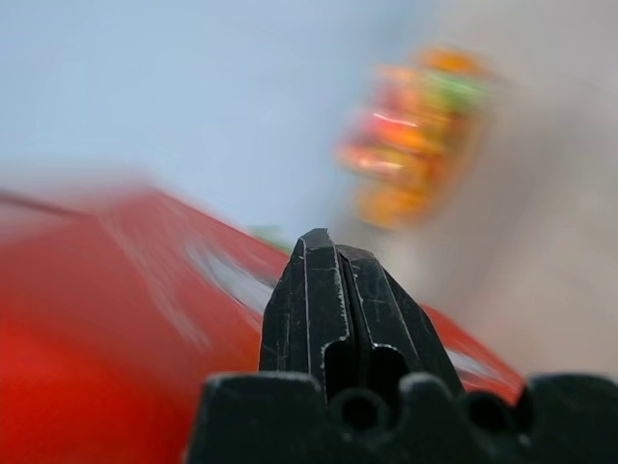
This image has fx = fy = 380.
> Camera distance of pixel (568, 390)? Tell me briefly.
Pixel (568, 390) sits 5.5 cm from the camera.
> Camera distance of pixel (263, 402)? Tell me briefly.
Pixel (263, 402) sits 5.3 cm from the camera.
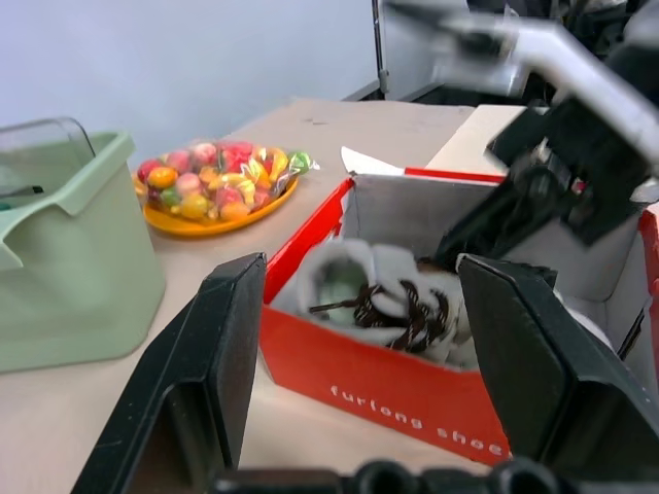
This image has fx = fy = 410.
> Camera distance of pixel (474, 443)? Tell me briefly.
Pixel (474, 443) sits 19.7 cm from the camera.
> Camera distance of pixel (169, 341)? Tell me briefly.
Pixel (169, 341) sits 6.6 cm from the camera.
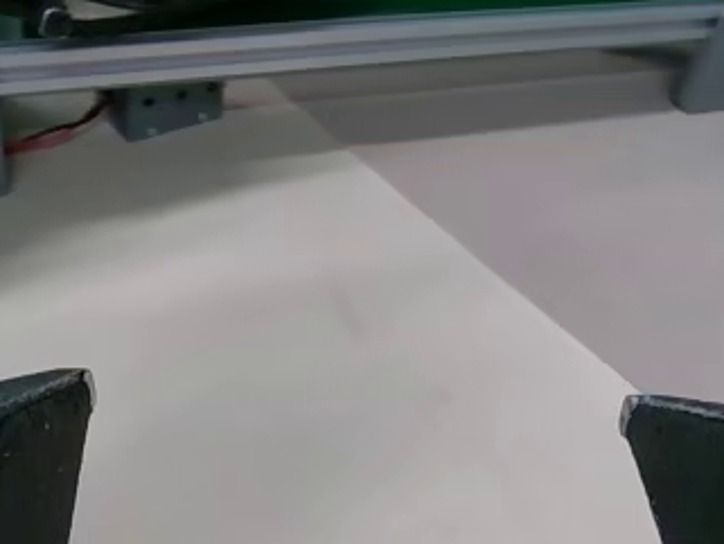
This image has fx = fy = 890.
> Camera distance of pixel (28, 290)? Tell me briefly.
Pixel (28, 290) sits 35.9 cm from the camera.
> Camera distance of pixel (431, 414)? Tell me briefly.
Pixel (431, 414) sits 33.4 cm from the camera.
